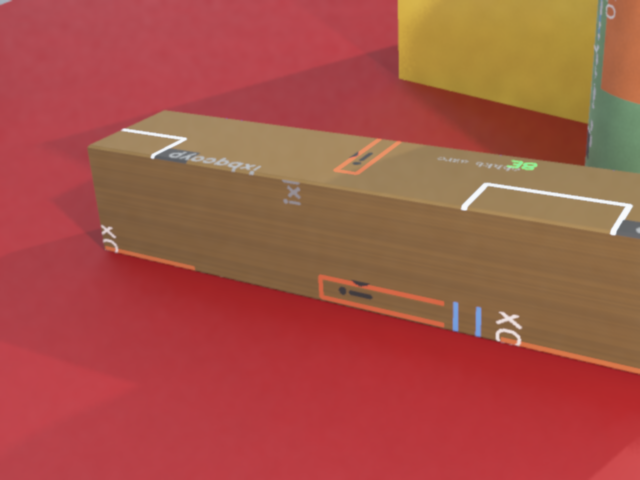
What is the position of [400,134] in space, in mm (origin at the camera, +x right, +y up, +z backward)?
(37, 48, -411)

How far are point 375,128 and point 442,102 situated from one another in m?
0.050

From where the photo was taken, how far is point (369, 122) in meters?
0.429

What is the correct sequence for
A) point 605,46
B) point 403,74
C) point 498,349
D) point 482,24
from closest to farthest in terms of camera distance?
point 498,349 → point 605,46 → point 482,24 → point 403,74

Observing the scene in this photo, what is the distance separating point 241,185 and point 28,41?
1.363 feet

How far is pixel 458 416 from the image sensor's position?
22.1 cm

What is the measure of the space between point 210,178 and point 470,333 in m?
0.092

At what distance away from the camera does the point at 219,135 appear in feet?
0.987

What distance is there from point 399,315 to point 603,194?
0.066m

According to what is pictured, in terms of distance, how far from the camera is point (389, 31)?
596 millimetres

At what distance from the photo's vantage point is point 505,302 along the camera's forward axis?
24.3 centimetres

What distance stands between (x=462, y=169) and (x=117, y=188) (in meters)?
0.115

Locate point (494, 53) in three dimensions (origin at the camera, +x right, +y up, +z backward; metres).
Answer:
(0.085, 0.091, -0.438)

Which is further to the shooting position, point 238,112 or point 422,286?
point 238,112

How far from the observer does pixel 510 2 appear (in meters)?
0.422

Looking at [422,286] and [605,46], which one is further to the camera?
[605,46]

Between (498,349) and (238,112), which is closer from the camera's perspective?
(498,349)

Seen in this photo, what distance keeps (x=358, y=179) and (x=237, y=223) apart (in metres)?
0.044

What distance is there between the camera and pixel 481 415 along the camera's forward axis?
0.725 ft

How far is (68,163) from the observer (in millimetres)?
400

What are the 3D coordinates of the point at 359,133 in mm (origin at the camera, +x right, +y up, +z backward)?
(18, 49, -415)

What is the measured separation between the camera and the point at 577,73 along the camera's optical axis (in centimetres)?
40.6

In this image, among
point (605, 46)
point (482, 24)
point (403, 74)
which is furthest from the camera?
point (403, 74)
